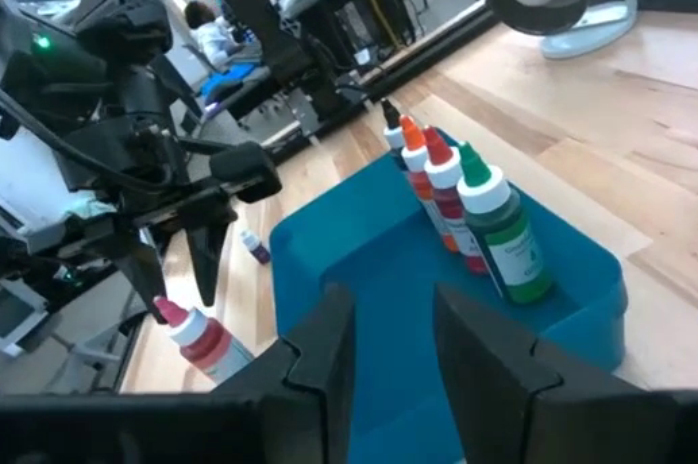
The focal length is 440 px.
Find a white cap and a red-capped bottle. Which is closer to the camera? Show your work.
White cap: pixel (484, 198), depth ≈ 24.6 cm
Red-capped bottle: pixel (213, 351), depth ≈ 32.4 cm
Comparison: 24.6 < 32.4
Answer: white cap
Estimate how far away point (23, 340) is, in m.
2.024
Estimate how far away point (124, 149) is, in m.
0.279
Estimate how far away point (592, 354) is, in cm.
21.3
